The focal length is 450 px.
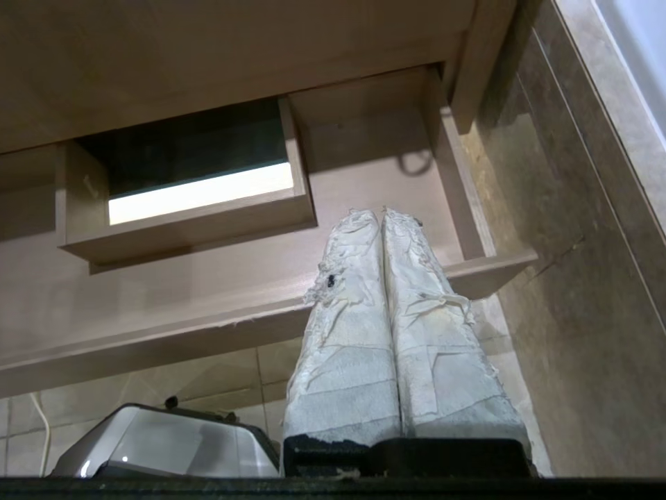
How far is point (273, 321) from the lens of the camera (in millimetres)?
601

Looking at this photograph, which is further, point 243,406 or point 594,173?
point 243,406

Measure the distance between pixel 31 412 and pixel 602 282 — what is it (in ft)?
3.881

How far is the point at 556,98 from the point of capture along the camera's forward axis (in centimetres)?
59.9

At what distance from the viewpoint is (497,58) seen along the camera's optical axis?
73.9cm

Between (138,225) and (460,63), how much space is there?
58.3 cm

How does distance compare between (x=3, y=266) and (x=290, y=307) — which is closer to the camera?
(x=290, y=307)

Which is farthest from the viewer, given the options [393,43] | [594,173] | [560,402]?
[560,402]

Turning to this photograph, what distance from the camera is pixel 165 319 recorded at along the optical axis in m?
0.798

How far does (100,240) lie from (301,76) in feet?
1.391

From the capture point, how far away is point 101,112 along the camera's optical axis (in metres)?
0.679

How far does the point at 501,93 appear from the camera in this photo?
0.754 m

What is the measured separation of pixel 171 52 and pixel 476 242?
20.30 inches

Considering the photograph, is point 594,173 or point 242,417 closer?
point 594,173

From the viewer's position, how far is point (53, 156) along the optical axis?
0.816 m

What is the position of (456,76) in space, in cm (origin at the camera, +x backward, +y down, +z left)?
(-75.4, -29.3, -20.9)

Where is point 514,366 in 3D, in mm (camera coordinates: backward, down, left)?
(-952, 251, -391)

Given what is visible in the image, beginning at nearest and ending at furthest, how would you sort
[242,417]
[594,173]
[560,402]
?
[594,173]
[560,402]
[242,417]

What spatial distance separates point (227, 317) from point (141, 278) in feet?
1.086

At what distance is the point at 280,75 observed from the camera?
672 mm

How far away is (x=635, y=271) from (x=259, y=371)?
75.8 cm

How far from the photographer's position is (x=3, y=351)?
31.71 inches

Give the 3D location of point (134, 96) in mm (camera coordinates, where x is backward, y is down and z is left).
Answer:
(-661, -226, 292)
